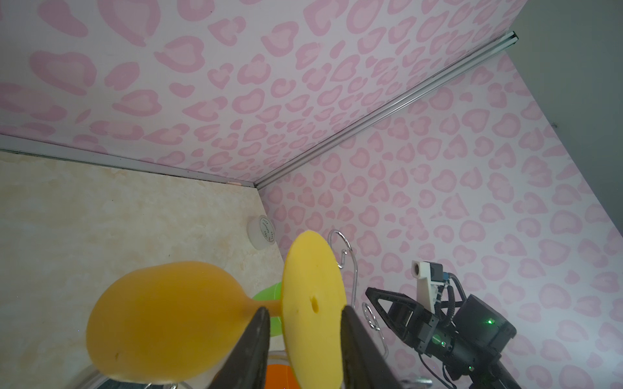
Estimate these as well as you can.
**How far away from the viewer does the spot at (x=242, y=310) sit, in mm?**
About 139 millimetres from the camera.

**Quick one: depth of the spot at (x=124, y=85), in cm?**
It's about 31.4 centimetres away.

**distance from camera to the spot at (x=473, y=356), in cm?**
About 38.1 centimetres.

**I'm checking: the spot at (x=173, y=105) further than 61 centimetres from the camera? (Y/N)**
N

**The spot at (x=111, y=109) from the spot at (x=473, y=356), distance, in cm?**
Around 71.3 centimetres, point to point.

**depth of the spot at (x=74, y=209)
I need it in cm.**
Estimated at 31.9 centimetres.

